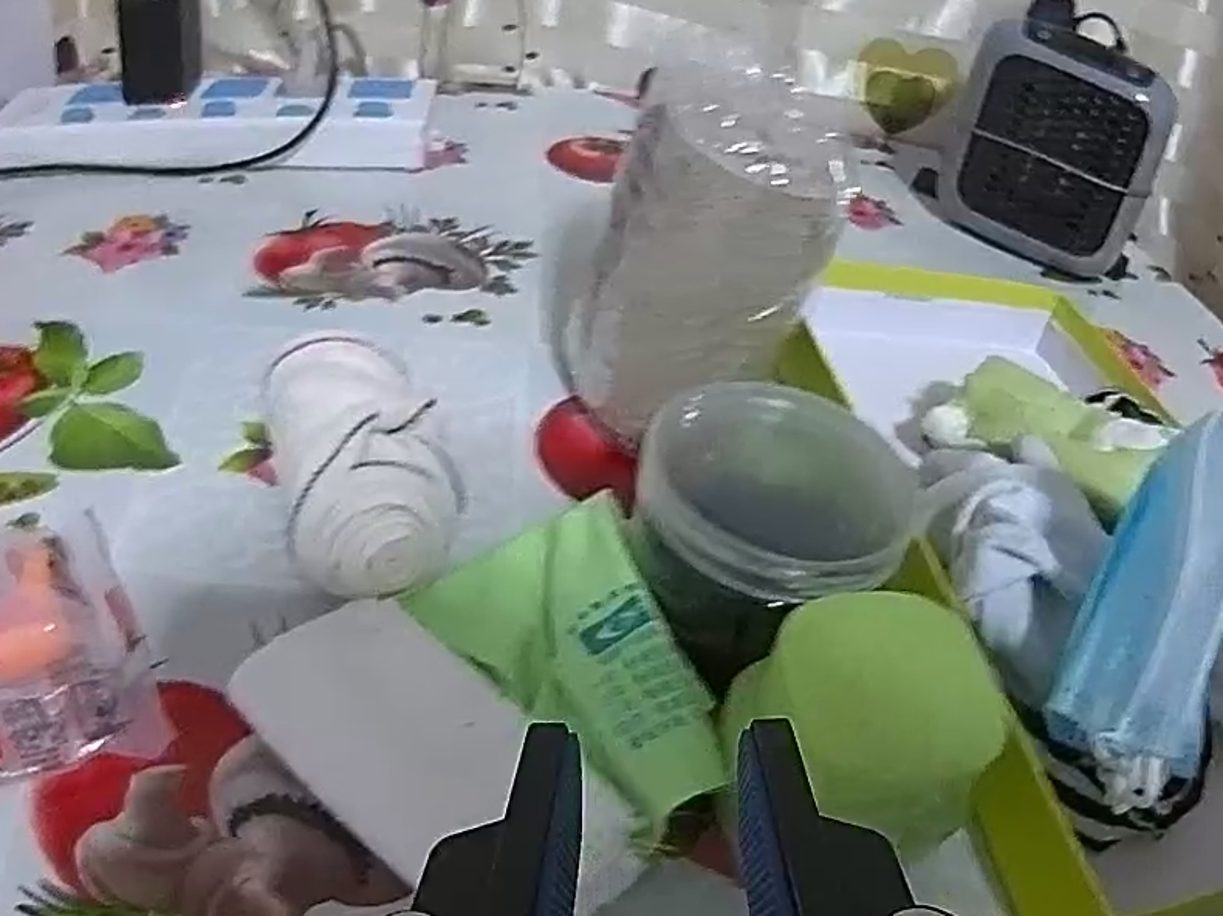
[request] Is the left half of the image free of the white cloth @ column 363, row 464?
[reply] no
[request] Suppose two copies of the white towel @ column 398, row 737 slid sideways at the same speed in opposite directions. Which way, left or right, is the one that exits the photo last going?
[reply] right
